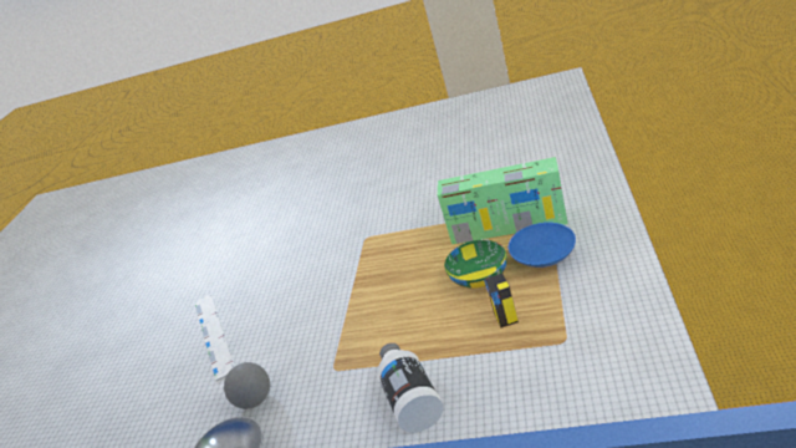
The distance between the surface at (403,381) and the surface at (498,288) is 7.5 in.
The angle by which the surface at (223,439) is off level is 43°.
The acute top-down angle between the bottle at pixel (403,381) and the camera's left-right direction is 71°.
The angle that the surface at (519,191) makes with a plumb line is 0°.
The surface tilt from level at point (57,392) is 0°.
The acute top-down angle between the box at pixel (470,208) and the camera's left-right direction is 5°.
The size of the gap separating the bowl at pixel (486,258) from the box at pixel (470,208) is 1.8 in.
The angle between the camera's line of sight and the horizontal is 33°.
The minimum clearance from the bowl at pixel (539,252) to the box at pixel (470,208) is 0.9 in.
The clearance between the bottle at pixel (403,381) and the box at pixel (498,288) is 5.1 in.
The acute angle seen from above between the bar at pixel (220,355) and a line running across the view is 65°.
